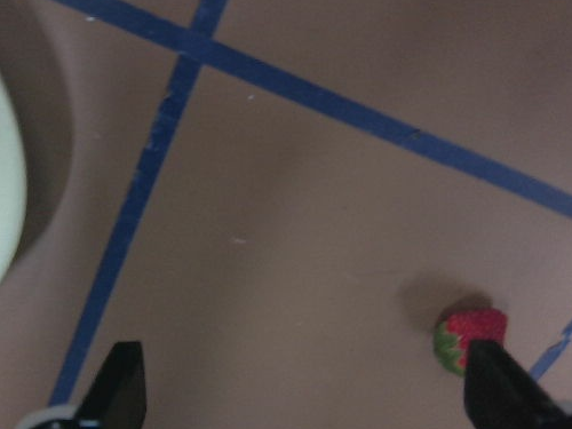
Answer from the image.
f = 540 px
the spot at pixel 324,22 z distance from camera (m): 0.206
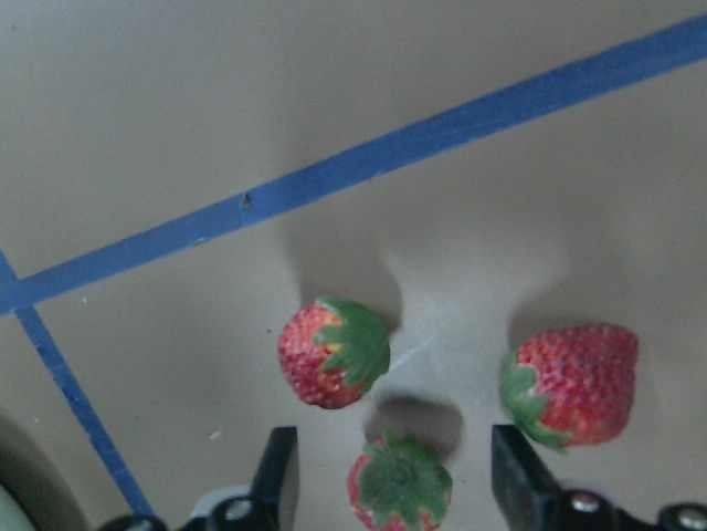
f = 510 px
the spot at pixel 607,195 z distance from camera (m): 0.133
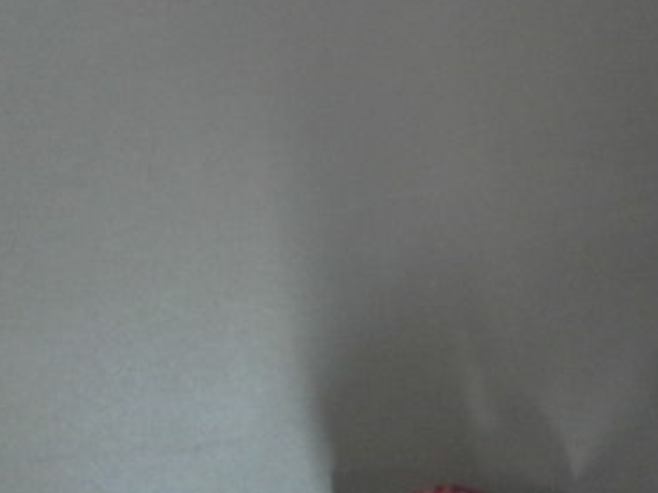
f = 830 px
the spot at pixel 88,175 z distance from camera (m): 0.155
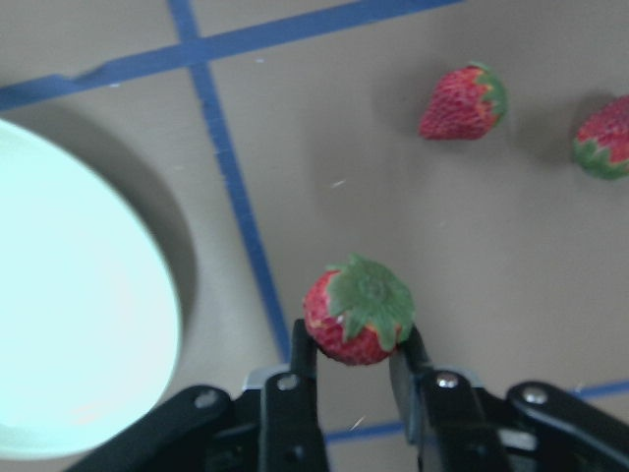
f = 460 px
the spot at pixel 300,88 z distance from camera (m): 0.211
